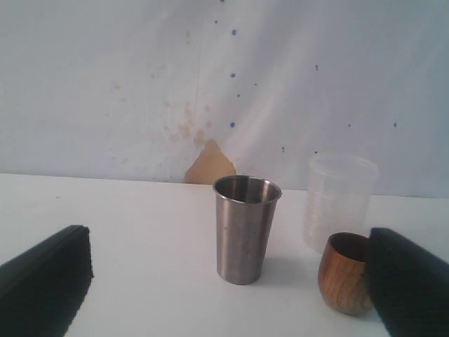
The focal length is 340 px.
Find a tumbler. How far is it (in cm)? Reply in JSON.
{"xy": [246, 228], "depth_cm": 41.2}
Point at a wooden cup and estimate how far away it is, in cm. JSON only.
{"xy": [344, 273], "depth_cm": 38.9}
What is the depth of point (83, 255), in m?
0.113
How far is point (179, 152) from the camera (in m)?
0.740
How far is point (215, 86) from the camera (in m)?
0.700
